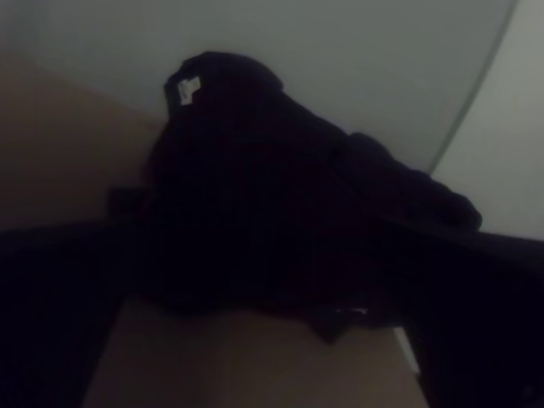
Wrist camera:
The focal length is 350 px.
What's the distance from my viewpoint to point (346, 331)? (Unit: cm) 31.1cm
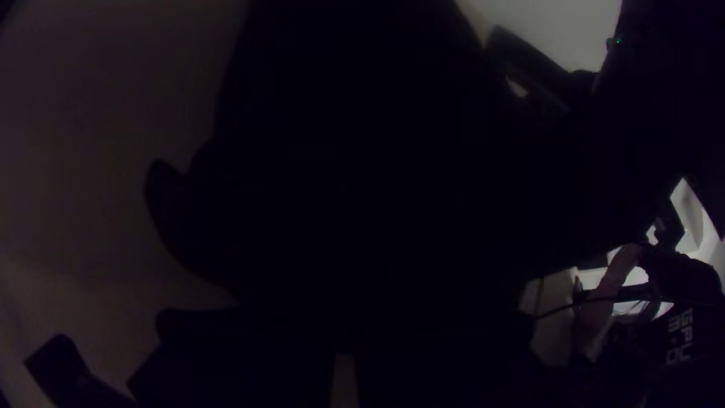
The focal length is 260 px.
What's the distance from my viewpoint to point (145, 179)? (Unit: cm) 10.3cm
